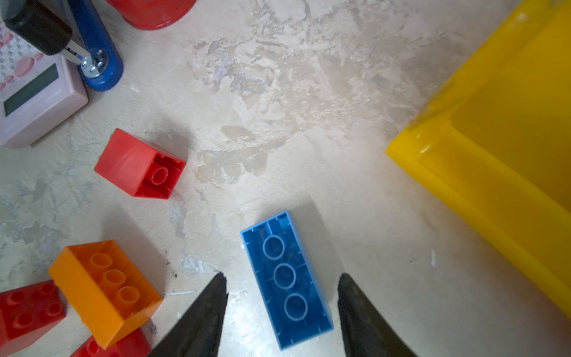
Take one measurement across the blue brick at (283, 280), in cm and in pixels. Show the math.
Actual size: about 3.4 cm
Edges: (259, 289), (312, 271)
Apparent size = sqrt((312 - 259)^2 + (289 - 271)^2) = 56 px
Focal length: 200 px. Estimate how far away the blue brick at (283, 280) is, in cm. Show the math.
Distance from the camera = focal length * actual size / apparent size = 200 * 3.4 / 56 = 12.1 cm
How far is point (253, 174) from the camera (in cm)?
15.4
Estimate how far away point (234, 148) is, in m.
0.160
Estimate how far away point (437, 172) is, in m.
0.102
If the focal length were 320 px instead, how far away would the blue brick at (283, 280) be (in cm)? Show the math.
Distance from the camera = focal length * actual size / apparent size = 320 * 3.4 / 56 = 19.4 cm
